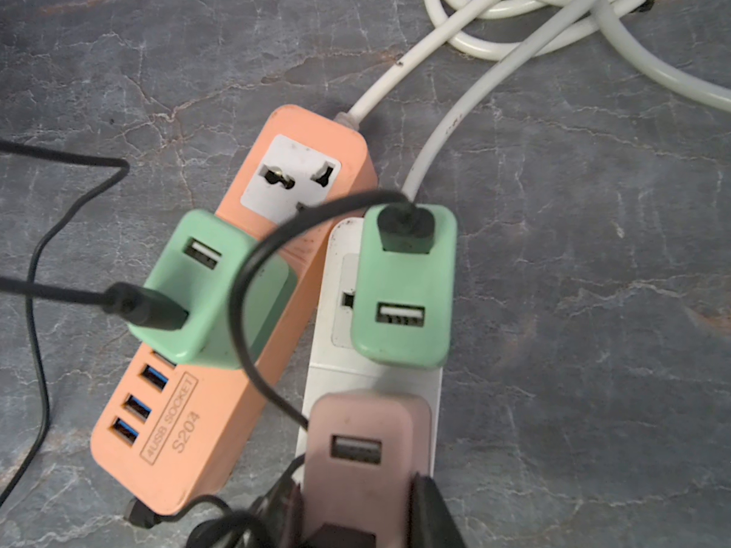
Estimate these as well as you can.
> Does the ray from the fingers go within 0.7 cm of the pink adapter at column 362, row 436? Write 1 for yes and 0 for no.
0
